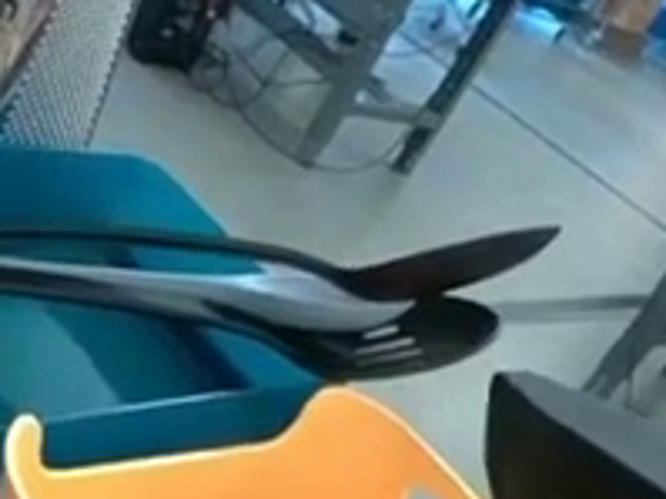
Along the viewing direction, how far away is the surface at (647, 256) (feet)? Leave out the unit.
15.3
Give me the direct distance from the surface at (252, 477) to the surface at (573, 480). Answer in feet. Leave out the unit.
1.2
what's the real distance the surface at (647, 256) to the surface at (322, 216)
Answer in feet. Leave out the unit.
6.2
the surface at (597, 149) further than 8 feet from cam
yes
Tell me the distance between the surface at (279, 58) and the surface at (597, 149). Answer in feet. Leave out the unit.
6.5
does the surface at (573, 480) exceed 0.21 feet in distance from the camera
yes
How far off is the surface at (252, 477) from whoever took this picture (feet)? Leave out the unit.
1.5
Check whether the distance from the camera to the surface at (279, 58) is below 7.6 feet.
no
